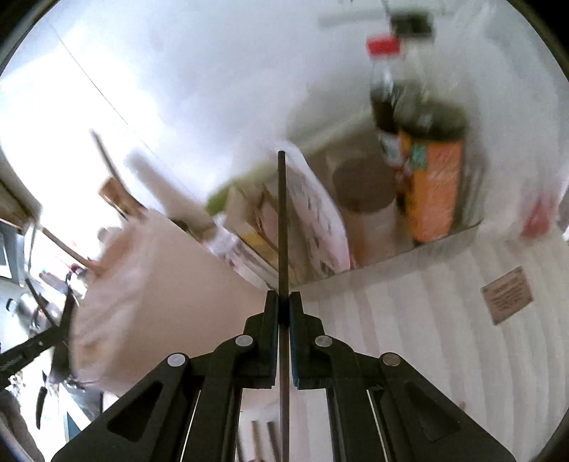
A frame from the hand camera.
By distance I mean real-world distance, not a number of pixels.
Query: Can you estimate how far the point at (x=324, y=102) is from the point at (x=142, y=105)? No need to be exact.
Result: Around 244 millimetres.
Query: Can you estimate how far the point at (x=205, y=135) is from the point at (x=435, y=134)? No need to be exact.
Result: Around 273 millimetres.
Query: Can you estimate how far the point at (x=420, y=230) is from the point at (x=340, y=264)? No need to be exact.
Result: Around 109 millimetres.
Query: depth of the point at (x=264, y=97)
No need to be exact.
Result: It's 228 millimetres away.
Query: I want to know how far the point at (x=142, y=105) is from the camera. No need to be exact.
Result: 204 millimetres or so.
